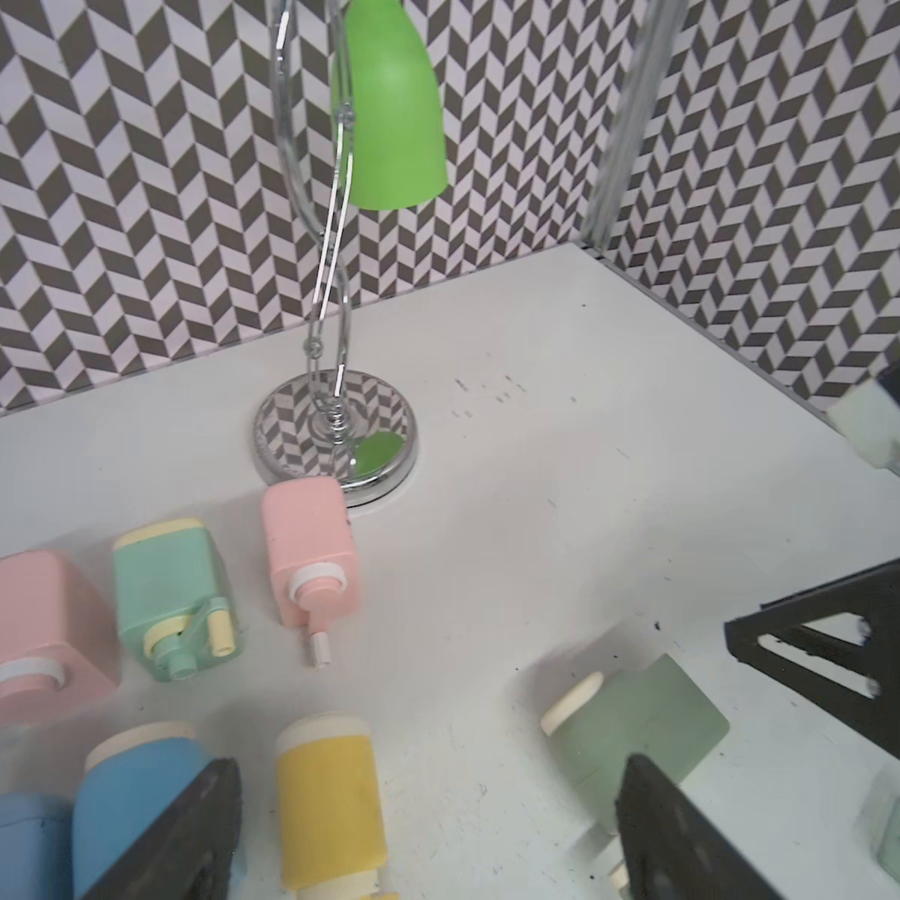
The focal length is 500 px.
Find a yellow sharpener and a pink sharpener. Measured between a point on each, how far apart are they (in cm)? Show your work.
Yellow sharpener: at (325, 794), depth: about 23.1 cm
Pink sharpener: at (30, 624), depth: about 26.9 cm
Gap across the image: about 17.4 cm
Depth gap = 26.9 - 23.1 = 3.8 cm
Distance = sqrt(gap across the image^2 + depth gap^2) = sqrt(17.4^2 + 3.8^2) = 17.8 cm
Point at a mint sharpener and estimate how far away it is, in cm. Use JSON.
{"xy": [170, 592], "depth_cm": 27.5}
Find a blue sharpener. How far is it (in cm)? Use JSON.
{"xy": [130, 788], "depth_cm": 21.9}
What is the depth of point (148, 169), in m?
0.41
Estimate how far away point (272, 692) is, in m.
0.33
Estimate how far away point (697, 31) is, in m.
0.58
